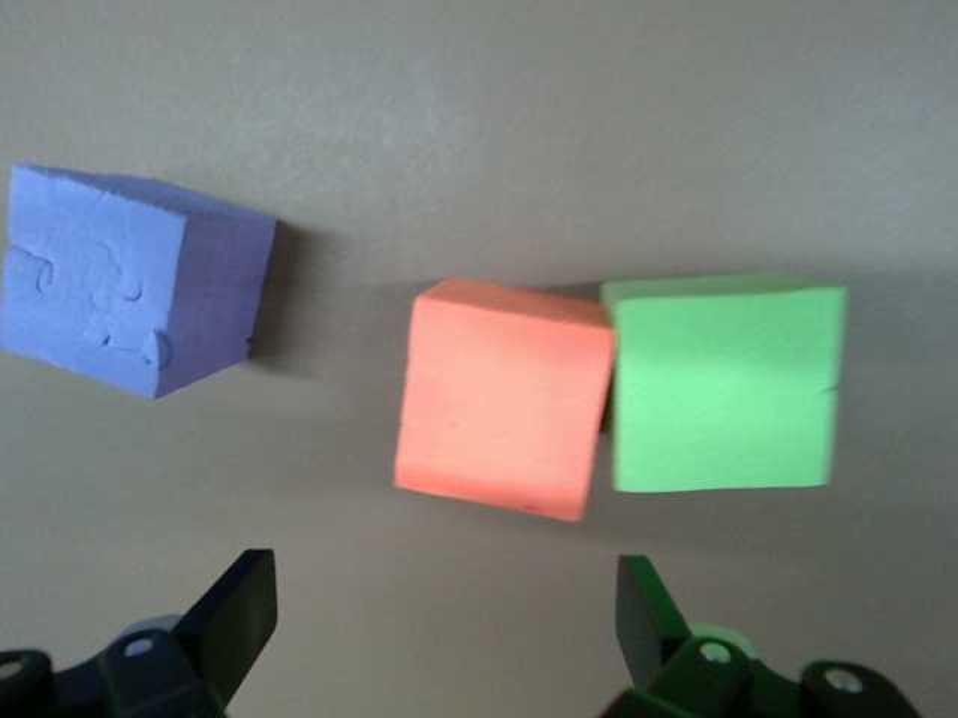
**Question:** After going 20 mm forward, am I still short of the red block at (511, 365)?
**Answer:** no

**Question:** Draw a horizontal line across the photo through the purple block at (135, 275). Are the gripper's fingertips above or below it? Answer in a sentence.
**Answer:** In the photo, the gripper's fingertips are below the purple block at (135, 275).

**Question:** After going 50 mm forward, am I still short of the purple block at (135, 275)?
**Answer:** no

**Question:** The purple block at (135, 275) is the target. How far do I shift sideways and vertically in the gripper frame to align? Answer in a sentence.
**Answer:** Aligning the claw with the purple block at (135, 275) in the gripper frame takes 9.7 cm left and 8.8 cm up.

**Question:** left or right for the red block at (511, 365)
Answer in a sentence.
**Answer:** Compared with the jaws, the red block at (511, 365) is off to the right.

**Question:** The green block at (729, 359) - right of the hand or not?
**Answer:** yes

